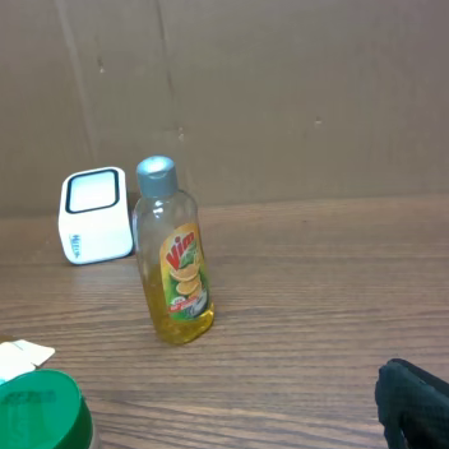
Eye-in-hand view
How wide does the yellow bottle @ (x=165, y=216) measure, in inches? The width of the yellow bottle @ (x=165, y=216) is 2.2 inches.
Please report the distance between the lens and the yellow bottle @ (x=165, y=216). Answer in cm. The yellow bottle @ (x=165, y=216) lies at roughly 33.0 centimeters from the camera.
